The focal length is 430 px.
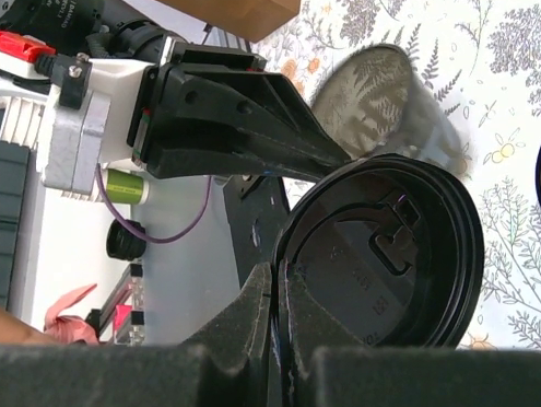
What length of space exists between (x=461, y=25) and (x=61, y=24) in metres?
0.29

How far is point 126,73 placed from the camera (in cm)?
22.2

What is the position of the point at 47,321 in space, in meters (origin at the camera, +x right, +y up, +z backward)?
(-0.557, -0.294, -1.072)

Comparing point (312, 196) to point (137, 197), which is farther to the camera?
point (137, 197)

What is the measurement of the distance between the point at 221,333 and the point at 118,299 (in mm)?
997

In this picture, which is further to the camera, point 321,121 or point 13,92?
point 13,92

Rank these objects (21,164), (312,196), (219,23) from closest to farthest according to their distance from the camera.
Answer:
(312,196)
(219,23)
(21,164)

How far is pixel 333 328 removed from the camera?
87 mm

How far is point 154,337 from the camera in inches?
31.70

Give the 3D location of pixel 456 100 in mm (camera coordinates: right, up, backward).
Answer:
(145, 80, -332)

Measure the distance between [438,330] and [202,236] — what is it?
56.8 cm

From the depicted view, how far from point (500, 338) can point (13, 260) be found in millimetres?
2444

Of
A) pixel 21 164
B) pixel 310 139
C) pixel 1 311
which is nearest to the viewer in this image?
pixel 310 139

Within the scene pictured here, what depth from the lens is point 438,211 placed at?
160mm

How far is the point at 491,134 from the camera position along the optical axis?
30.2 cm

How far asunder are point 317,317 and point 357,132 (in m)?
0.19

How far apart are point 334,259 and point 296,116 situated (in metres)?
0.15

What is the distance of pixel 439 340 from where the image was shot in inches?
6.00

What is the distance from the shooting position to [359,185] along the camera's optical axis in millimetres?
156

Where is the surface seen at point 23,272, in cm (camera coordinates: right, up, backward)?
(-126.1, -35.5, -219.9)

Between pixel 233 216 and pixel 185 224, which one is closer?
pixel 233 216

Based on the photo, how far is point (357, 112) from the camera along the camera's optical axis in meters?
0.27

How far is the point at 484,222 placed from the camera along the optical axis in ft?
0.97
